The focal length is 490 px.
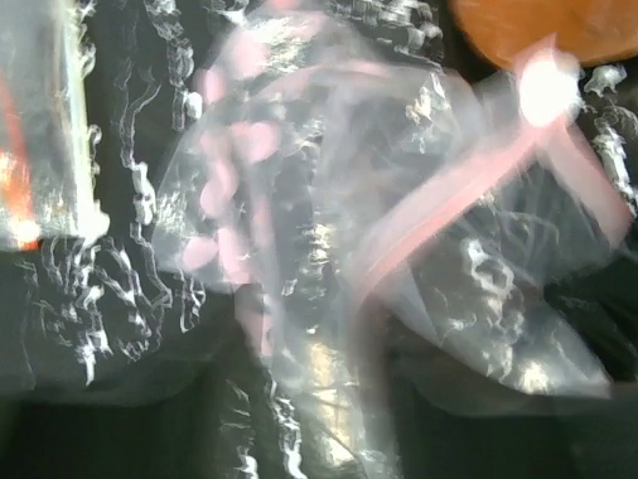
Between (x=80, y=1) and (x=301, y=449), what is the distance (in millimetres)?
441

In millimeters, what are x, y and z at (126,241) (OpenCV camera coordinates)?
(-159, 2, 403)

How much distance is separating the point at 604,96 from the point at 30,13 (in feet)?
1.522

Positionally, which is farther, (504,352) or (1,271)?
(1,271)

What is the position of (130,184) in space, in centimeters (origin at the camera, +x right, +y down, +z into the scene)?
(-15.8, -4.6, 41.0)

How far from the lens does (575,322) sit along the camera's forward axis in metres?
0.216

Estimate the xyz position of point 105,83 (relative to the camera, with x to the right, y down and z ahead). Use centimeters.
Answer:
(-19.0, -13.9, 43.2)

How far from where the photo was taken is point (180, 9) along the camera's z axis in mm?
423

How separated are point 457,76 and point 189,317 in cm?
26.8

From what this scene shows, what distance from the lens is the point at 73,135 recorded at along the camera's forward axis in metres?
0.417

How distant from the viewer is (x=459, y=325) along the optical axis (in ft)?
1.064

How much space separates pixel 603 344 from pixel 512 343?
120mm

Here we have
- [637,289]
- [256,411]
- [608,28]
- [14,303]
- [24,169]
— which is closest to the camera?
[637,289]

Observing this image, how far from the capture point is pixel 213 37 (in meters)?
0.410

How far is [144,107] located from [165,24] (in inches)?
3.03

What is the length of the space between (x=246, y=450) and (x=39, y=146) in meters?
0.296

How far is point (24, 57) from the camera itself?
410 mm

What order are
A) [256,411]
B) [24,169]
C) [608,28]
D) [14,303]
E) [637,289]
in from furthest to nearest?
[14,303]
[24,169]
[256,411]
[608,28]
[637,289]

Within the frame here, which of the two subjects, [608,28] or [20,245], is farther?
[20,245]

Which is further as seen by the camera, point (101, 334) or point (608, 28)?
point (101, 334)

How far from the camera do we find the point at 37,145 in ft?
1.320

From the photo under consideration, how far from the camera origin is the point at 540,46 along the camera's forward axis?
0.956 ft

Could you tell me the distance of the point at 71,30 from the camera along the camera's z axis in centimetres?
43.9
